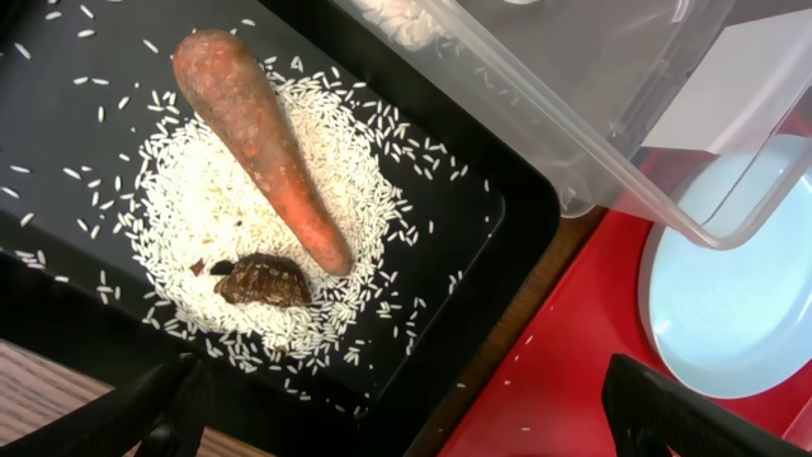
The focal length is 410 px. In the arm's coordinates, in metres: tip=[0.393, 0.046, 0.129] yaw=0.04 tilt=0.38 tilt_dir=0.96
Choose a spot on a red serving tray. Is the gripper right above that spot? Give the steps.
Red serving tray: pixel (534, 417)
Going straight down, the gripper lands at: (348, 260)
Error right in the image ≈ 0.124 m
Error up in the image ≈ -0.118 m
Image right, in the arm's axes = (cos(yaw), sin(yaw)) = (cos(0.04), sin(0.04)) = (0.999, 0.040)
Image up, in the arm's axes = (-sin(yaw), cos(yaw)) = (-0.040, 0.999)
Move = error right × image right + error up × image up = 0.124 × (0.999, 0.040) + (-0.118) × (-0.040, 0.999) = (0.129, -0.113) m
New position = tip + move = (0.393, 0.046) + (0.129, -0.113) = (0.522, -0.067) m
Length of the move = √(0.129² + (-0.113)²) = 0.171 m
Lined up (within 0.02 m)? 0.171 ≥ 0.02, so no
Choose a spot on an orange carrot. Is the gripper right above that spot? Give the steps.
Orange carrot: pixel (223, 84)
Going straight down, the gripper lands at: (348, 260)
Error right in the image ≈ -0.052 m
Error up in the image ≈ 0.080 m
Image right, in the arm's axes = (cos(yaw), sin(yaw)) = (cos(0.04), sin(0.04)) = (0.999, 0.040)
Image up, in the arm's axes = (-sin(yaw), cos(yaw)) = (-0.040, 0.999)
Move = error right × image right + error up × image up = -0.052 × (0.999, 0.040) + 0.080 × (-0.040, 0.999) = (-0.055, 0.078) m
New position = tip + move = (0.393, 0.046) + (-0.055, 0.078) = (0.338, 0.124) m
Length of the move = √((-0.055)² + 0.078²) = 0.095 m
Lined up (within 0.02 m)? 0.095 ≥ 0.02, so no
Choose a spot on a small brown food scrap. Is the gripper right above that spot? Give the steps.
Small brown food scrap: pixel (267, 279)
Going straight down, the gripper lands at: (348, 260)
Error right in the image ≈ -0.040 m
Error up in the image ≈ -0.006 m
Image right, in the arm's axes = (cos(yaw), sin(yaw)) = (cos(0.04), sin(0.04)) = (0.999, 0.040)
Image up, in the arm's axes = (-sin(yaw), cos(yaw)) = (-0.040, 0.999)
Move = error right × image right + error up × image up = -0.040 × (0.999, 0.040) + (-0.006) × (-0.040, 0.999) = (-0.040, -0.008) m
New position = tip + move = (0.393, 0.046) + (-0.040, -0.008) = (0.353, 0.038) m
Length of the move = √((-0.040)² + (-0.008)²) = 0.041 m
Lined up (within 0.02 m)? 0.041 ≥ 0.02, so no
